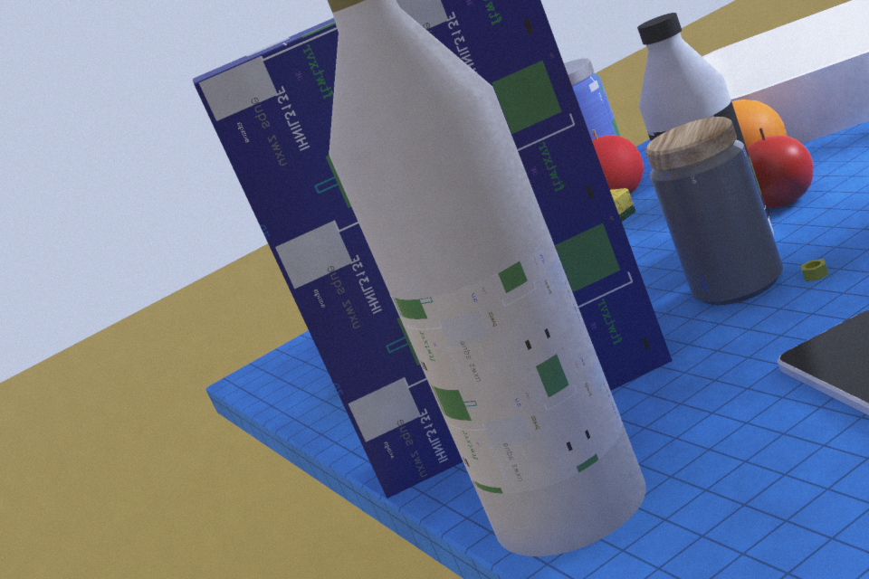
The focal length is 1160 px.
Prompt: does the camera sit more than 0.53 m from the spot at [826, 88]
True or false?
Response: true

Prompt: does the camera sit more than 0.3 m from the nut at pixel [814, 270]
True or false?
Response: true

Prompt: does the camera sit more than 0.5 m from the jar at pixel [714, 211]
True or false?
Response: true

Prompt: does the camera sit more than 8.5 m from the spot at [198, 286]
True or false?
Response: false

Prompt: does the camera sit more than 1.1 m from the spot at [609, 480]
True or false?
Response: false

